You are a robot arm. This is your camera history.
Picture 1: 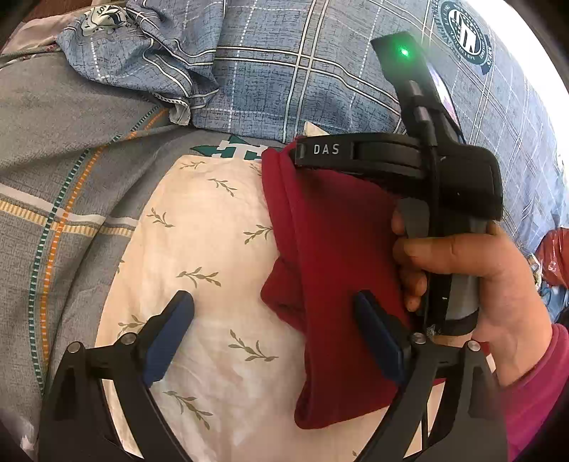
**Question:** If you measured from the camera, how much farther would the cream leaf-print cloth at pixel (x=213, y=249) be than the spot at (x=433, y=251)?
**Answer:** About 44 mm.

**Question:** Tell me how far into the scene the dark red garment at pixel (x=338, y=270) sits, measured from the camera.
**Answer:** About 123 mm.

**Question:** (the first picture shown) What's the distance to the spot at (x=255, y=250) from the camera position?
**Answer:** About 140 mm.

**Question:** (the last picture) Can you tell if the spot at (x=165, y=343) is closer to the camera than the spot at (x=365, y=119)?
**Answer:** Yes.

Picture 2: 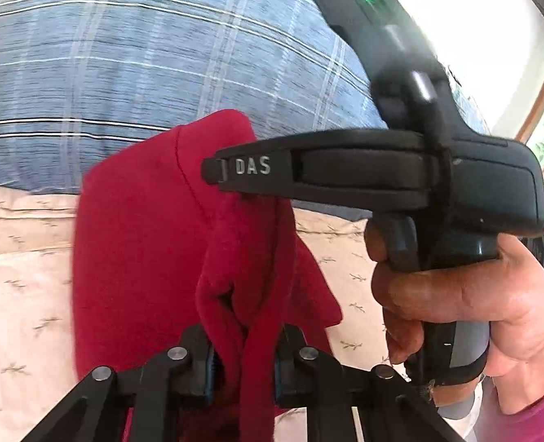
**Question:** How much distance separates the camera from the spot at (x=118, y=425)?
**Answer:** About 47 mm.

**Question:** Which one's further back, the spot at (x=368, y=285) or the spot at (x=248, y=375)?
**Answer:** The spot at (x=368, y=285).

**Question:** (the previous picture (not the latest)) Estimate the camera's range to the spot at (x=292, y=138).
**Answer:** About 265 mm.

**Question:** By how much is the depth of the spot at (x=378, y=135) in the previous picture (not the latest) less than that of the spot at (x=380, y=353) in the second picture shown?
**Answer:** 159 mm.

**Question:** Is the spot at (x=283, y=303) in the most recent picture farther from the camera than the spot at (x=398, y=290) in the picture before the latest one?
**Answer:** No.

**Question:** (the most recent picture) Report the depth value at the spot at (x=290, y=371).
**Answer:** About 73 mm.

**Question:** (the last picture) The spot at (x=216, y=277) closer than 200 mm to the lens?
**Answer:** Yes.

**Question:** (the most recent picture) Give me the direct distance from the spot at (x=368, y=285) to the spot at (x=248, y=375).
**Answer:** About 278 mm.

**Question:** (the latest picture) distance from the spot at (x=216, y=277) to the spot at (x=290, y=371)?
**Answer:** About 44 mm.

